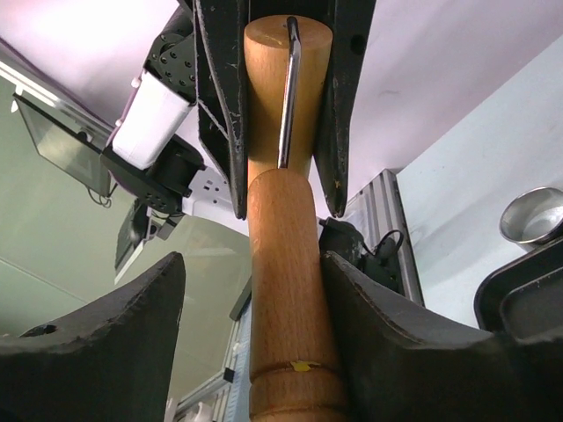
> To come in line with the gripper, should the black tray located at (555,289) be moved right or left in this photo? Format: JSON
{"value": "left"}
> State whether the gripper appears to the left or right of the wooden roller located at (294,367) in the photo. Format: JSON
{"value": "left"}
> With the camera as the reference point, is the black tray located at (555,289) farther or closer than the wooden roller located at (294,367)? Format: JSON
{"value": "farther"}
